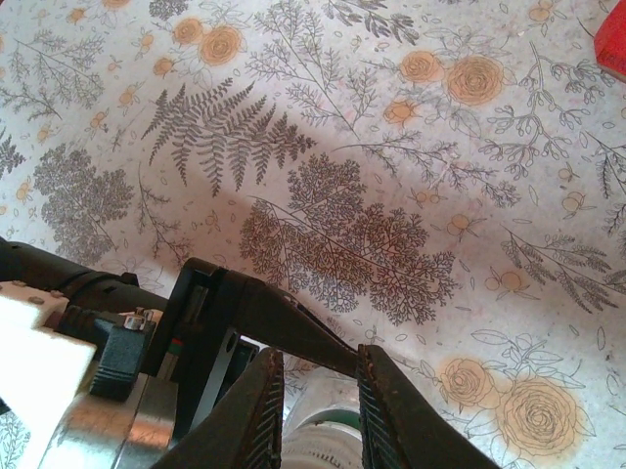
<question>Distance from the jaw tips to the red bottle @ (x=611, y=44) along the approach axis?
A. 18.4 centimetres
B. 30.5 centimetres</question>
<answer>A</answer>
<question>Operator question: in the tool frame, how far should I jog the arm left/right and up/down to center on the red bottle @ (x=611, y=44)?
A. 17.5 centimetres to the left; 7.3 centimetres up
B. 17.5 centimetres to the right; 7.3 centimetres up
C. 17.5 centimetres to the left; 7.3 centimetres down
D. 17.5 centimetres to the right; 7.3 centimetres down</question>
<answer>B</answer>
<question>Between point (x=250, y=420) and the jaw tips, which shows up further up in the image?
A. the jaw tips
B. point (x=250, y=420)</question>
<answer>A</answer>
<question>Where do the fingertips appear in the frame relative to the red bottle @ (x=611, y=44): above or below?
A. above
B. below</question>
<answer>B</answer>
